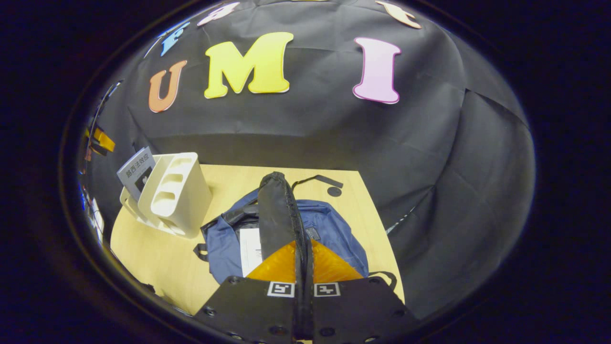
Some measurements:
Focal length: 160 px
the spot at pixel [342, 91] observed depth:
441mm
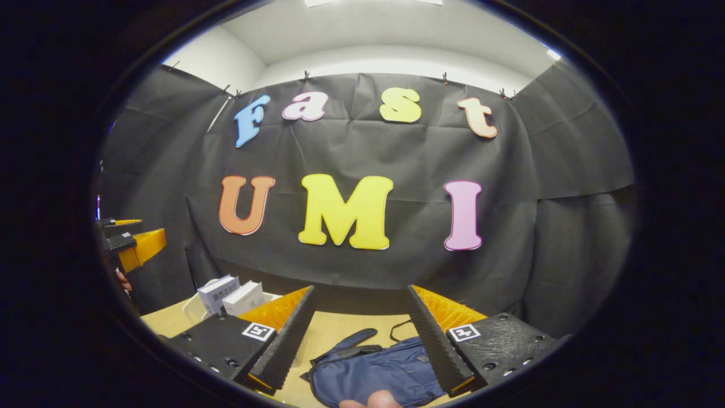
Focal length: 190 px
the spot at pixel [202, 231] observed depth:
745mm
